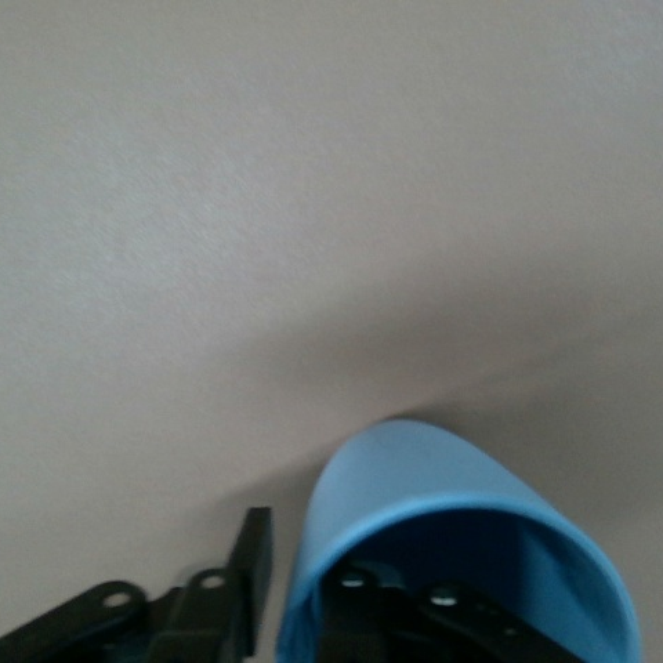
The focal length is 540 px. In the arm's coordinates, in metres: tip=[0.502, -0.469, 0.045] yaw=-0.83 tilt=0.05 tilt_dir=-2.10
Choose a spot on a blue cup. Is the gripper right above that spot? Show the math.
Blue cup: at (409, 500)
Where the gripper would land: (295, 539)
Offset right in the picture ≈ 0.030 m
Offset up in the picture ≈ 0.027 m
Picture right, in the arm's axes = (cos(yaw), sin(yaw)) = (cos(-0.83), sin(-0.83)) = (0.675, -0.738)
Picture up, in the arm's axes = (-sin(yaw), cos(yaw)) = (0.738, 0.675)
Move = offset right × picture right + offset up × picture up = 0.030 × (0.675, -0.738) + 0.027 × (0.738, 0.675) = (0.040, -0.004) m
Goal = tip + move = (0.502, -0.469) + (0.040, -0.004) = (0.542, -0.473) m
Length of the move = √(0.040² + (-0.004)²) = 0.040 m
Lined up (within 0.02 m)? 0.040 ≥ 0.02, so no
